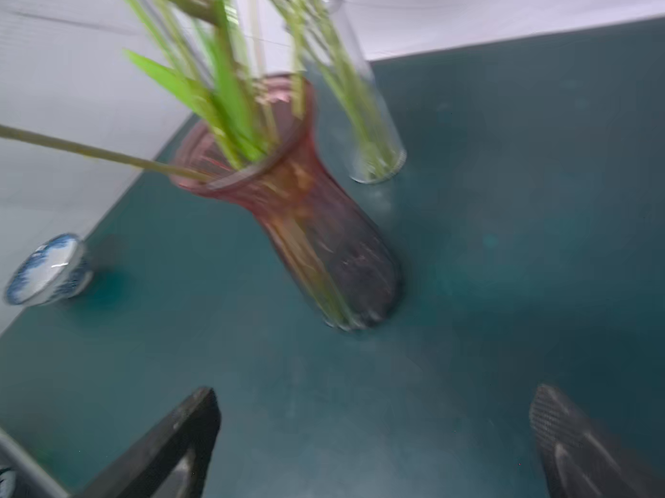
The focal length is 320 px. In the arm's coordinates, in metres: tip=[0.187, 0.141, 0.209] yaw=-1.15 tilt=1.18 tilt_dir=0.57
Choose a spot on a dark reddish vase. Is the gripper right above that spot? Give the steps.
Dark reddish vase: pixel (312, 222)
Where the gripper would land: (461, 472)
Gap right in the image ≈ -0.066 m
Gap up in the image ≈ 0.130 m
Image right, in the arm's axes = (cos(yaw), sin(yaw)) = (cos(-1.15), sin(-1.15)) = (0.408, -0.913)
Image up, in the arm's axes = (-sin(yaw), cos(yaw)) = (0.913, 0.408)
Move = gap right × image right + gap up × image up = -0.066 × (0.408, -0.913) + 0.130 × (0.913, 0.408) = (0.092, 0.113) m
New position = tip + move = (0.187, 0.141) + (0.092, 0.113) = (0.279, 0.254) m
Length of the move = √(0.092² + 0.113²) = 0.146 m
Lined up (within 0.02 m)? 0.146 ≥ 0.02, so no
